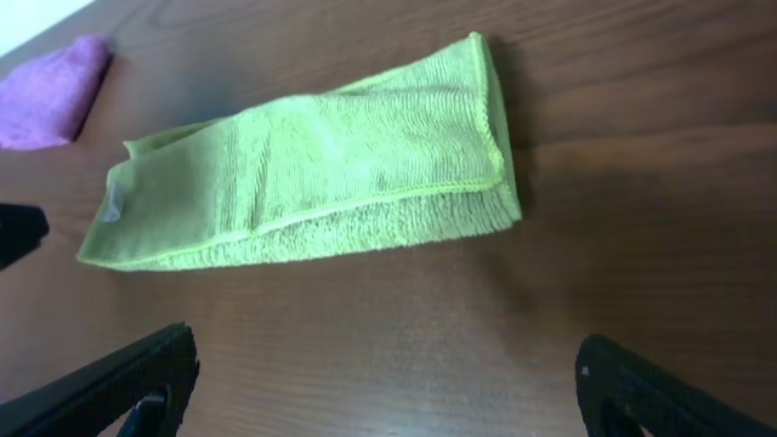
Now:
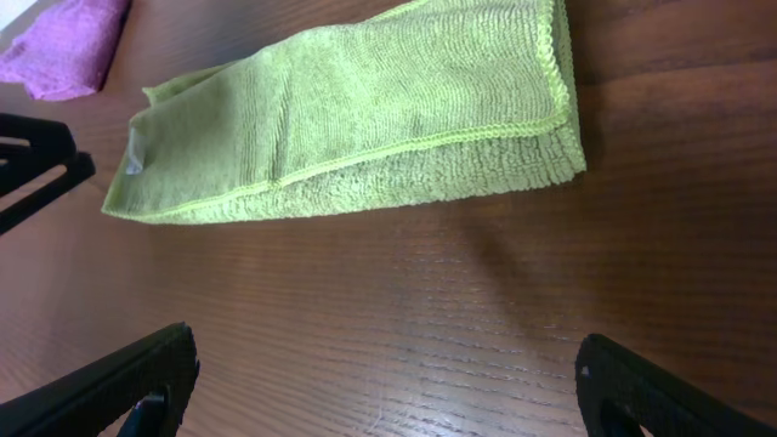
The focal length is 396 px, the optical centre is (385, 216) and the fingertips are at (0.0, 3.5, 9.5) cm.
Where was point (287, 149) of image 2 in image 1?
[265, 201]
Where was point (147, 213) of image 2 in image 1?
[123, 260]
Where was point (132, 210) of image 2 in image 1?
[108, 258]
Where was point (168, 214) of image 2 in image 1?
[145, 261]
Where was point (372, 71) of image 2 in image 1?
[343, 134]
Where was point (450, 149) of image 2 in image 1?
[410, 201]
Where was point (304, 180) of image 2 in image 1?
[281, 228]
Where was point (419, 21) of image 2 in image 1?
[382, 96]
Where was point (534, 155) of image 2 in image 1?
[479, 207]
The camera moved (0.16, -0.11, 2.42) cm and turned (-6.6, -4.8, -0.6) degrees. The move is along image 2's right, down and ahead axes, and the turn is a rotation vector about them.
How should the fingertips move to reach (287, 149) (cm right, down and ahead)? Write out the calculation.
Match in image 1: (265, 201)
Lens distortion: small
With the camera's turn undone = (265, 201) rotated by (6.6, 4.8, 0.6) degrees = (300, 155)
Shift in x = 300 - 287 = 13 px
Pixels from centre = 300 - 385 = -85 px
Depth = (focal length * move right - pixels from centre * move ahead) / shift = (396 * 0.16 - (-85) * 2.42) / 13 = (63.36 - (-205.7)) / 13 = 269.06 / 13 = 20.7 cm
Right of the camera = (x - centre x) * depth / focal length = (287 - 385) * 20.7 / 396 = -5.1 cm
Down from the camera = (y - centre y) * depth / focal length = (149 - 216) * 20.7 / 396 = -3.5 cm
From the fingertips = (right, down, depth) - fingertips = (-5.1, -3.5, 20.7) - (0.0, 3.5, 9.5) = (-5.1, -7.0, 11.2) cm
Would closing now pinch that exact spot? no
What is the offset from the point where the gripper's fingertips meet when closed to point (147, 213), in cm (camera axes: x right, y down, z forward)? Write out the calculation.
Match in image 1: (123, 260)
Lens distortion: small
With the camera's turn undone = (123, 260) rotated by (6.6, 4.8, 0.6) degrees = (169, 211)
Shift in x = 169 - 147 = 22 px
Pixels from centre = 169 - 385 = -216 px
Depth = (focal length * move right - pixels from centre * move ahead) / shift = (396 * 0.16 - (-216) * 2.42) / 22 = (63.36 - (-522.72)) / 22 = 586.08 / 22 = 26.6 cm
Right of the camera = (x - centre x) * depth / focal length = (147 - 385) * 26.6 / 396 = -16.0 cm
Down from the camera = (y - centre y) * depth / focal length = (213 - 216) * 26.6 / 396 = -0.2 cm
From the fingertips = (right, down, depth) - fingertips = (-16.0, -0.2, 26.6) - (0.0, 3.5, 9.5) = (-16.0, -3.7, 17.1) cm
Would closing now pinch that exact spot? no
